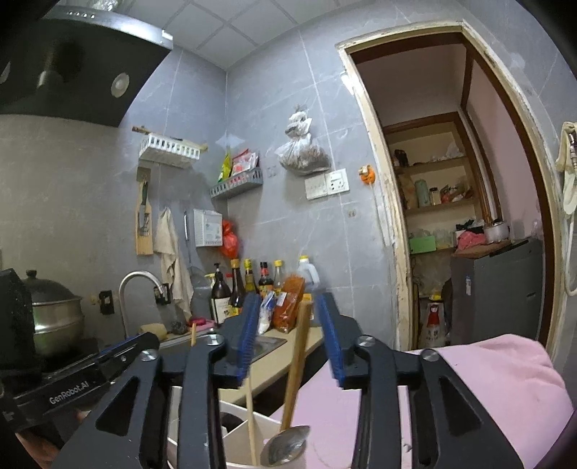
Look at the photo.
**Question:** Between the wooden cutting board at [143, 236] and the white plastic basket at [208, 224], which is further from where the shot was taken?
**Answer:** The white plastic basket sits farther back.

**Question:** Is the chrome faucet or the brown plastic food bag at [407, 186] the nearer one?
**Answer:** It looks like the chrome faucet is nearer.

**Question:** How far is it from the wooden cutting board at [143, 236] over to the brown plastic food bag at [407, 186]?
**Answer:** Around 78.8 inches, point to point.

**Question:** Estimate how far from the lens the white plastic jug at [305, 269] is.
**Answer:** It's 30.8 inches away.

